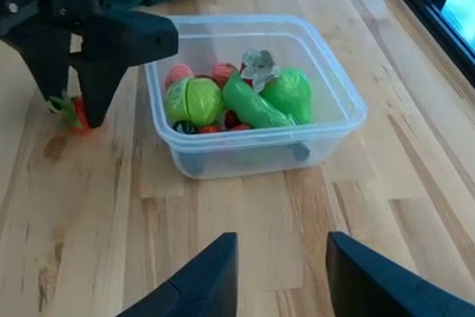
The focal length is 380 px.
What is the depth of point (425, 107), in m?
0.43
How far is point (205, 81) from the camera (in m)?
0.34
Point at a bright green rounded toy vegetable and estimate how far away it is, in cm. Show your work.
Pixel: (259, 114)
Endpoints: (244, 123), (264, 99)
Apparent size = √((264 − 244)² + (123 − 99)²) = 31 px
Real size ≈ 2.7 cm
Depth = focal length × real size / apparent size = 380 × 2.7 / 31 = 33.1 cm
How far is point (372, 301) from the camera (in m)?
0.07
